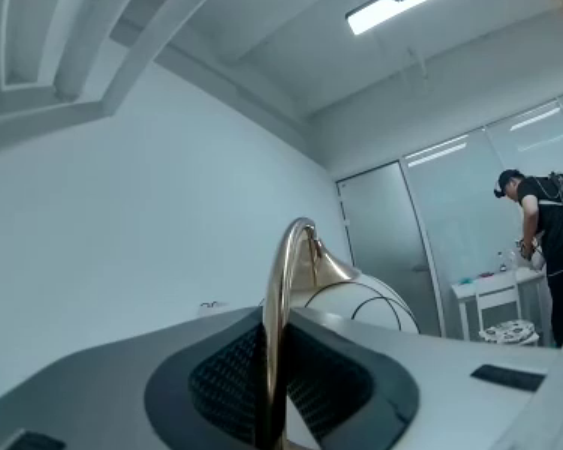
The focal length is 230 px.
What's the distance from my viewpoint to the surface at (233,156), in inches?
around 59.3 in
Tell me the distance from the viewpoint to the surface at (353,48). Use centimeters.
around 199.6 cm
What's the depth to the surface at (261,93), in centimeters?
around 222.3 cm
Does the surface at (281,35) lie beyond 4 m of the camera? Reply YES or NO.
NO
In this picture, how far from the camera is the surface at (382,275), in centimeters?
around 262.1 cm
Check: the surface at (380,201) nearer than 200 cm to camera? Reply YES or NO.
NO
